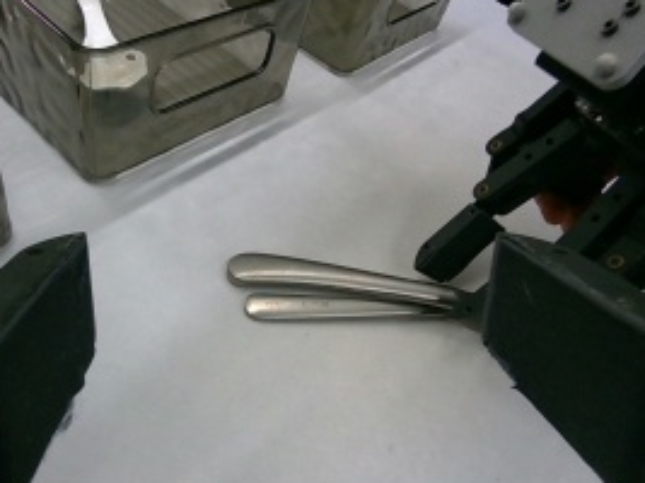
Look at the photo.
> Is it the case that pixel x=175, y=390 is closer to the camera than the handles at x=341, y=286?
yes
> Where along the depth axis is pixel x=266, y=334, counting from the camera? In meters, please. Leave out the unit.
0.229
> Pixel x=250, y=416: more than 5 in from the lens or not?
yes
